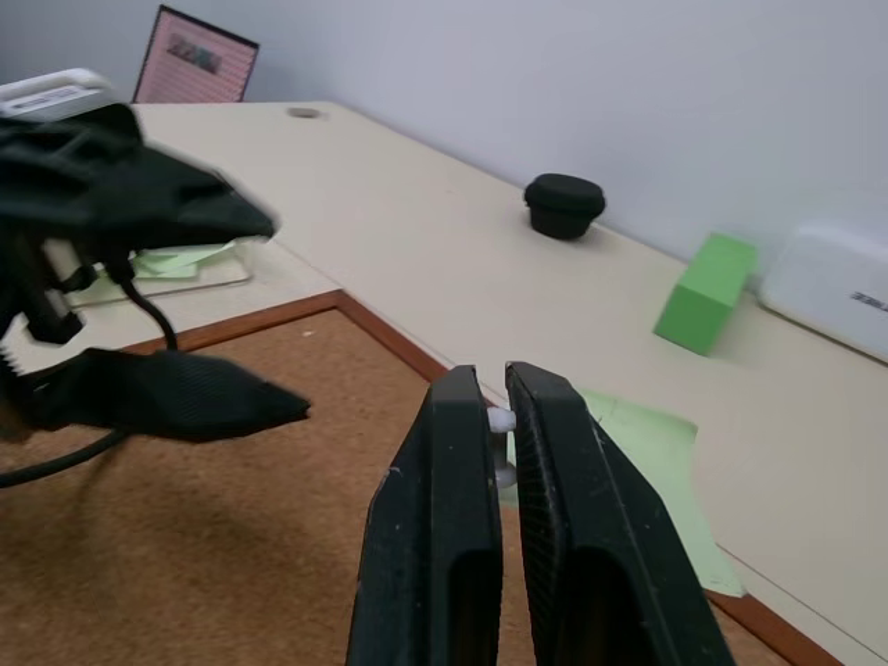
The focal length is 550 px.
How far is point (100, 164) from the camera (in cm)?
13.5
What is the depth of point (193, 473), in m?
0.235
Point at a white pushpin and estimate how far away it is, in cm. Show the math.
Pixel: (504, 419)
Opposite edges: (500, 408), (510, 485)
Size in pixels = sqrt((510 - 500)^2 + (485 - 408)^2) = 78 px
Actual size: about 1.3 cm
Depth = focal length * actual size / size in pixels = 550 * 1.3 / 78 = 9.2 cm
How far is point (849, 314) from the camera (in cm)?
49.2
